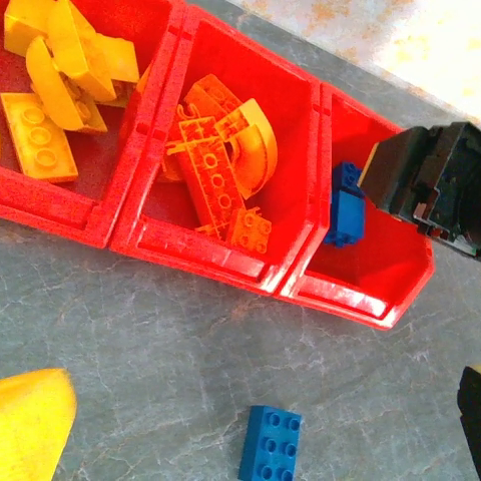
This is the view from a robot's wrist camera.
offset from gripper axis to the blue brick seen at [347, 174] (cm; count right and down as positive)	(8.1, 3.8)
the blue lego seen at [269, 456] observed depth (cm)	26.0
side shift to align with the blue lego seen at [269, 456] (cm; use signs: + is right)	0.4
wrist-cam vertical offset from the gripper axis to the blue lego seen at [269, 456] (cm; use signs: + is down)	17.0
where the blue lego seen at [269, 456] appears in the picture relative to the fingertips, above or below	below
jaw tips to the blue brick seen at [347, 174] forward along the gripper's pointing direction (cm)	31.1
